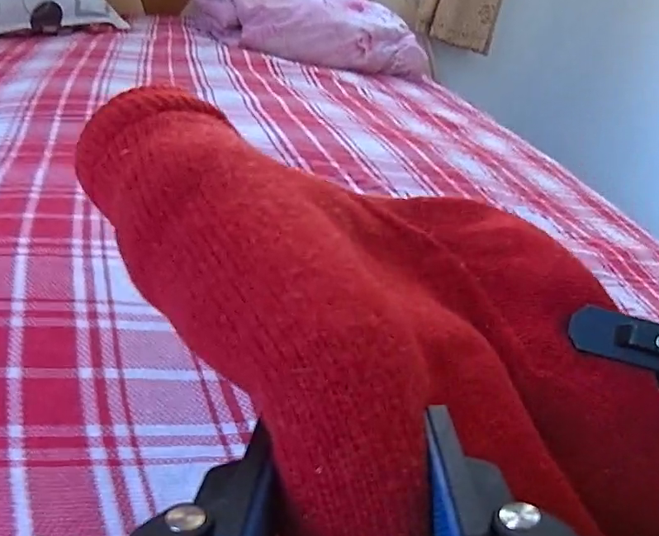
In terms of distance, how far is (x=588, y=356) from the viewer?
18.8 cm

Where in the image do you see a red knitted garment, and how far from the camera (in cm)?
(335, 326), 11.5 cm

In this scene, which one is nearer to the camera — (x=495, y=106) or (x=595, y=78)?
(x=595, y=78)

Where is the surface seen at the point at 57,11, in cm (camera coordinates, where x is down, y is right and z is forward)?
(-59.3, -62.9, 93.4)

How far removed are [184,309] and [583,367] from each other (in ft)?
0.507

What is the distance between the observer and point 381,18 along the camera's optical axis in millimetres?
1305

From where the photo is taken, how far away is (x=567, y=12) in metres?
1.729

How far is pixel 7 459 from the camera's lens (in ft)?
0.632

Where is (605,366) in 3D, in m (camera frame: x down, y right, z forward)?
(0.040, 0.115, 0.185)

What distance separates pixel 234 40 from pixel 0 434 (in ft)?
3.551

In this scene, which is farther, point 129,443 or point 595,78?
point 595,78

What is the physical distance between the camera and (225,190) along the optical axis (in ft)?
0.464

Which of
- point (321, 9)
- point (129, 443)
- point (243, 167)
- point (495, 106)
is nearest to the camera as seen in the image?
point (243, 167)

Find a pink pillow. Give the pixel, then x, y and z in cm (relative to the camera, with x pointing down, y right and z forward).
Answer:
(319, 33), at (-56.3, -2.9, 112.4)

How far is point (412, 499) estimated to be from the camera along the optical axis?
0.093 metres

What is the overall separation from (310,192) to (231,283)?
0.050 m

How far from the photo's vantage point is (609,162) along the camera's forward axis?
1625 mm

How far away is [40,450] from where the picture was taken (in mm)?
203

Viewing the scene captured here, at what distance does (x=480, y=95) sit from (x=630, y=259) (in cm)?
148.3
